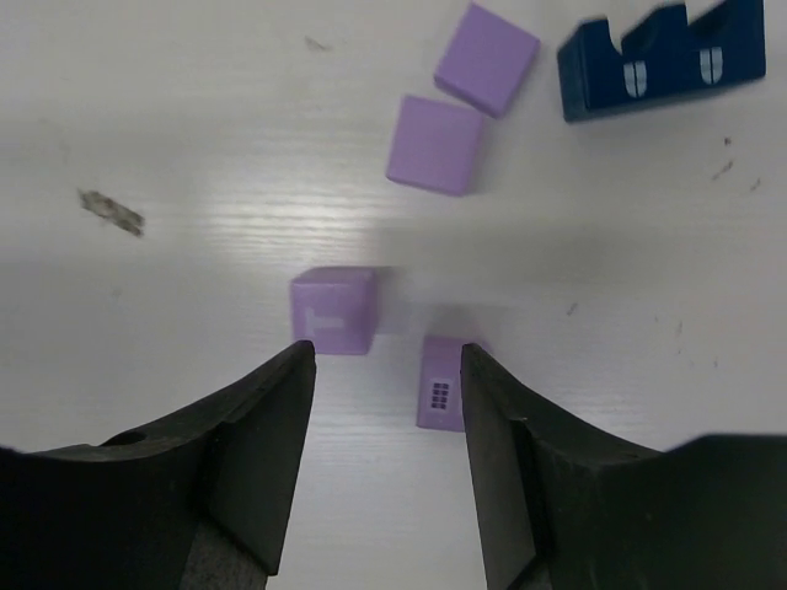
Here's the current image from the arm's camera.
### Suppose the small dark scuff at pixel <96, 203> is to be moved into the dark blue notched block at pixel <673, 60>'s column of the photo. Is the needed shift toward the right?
yes

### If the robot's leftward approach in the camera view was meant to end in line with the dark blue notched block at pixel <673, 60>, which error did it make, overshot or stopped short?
overshot

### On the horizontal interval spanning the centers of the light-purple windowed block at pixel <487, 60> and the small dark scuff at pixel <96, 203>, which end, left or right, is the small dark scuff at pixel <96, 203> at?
left

